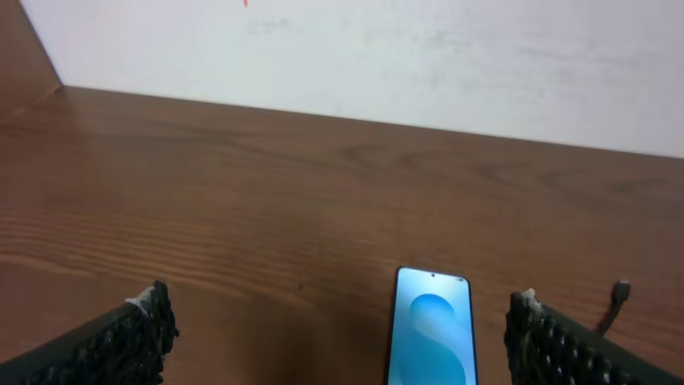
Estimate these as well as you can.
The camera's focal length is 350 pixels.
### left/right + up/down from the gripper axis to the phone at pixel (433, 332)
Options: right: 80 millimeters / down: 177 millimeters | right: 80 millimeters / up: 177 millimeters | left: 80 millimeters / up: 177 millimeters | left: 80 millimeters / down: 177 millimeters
right: 80 millimeters / down: 177 millimeters

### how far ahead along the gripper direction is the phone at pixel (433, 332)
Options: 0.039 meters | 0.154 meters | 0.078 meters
0.154 meters

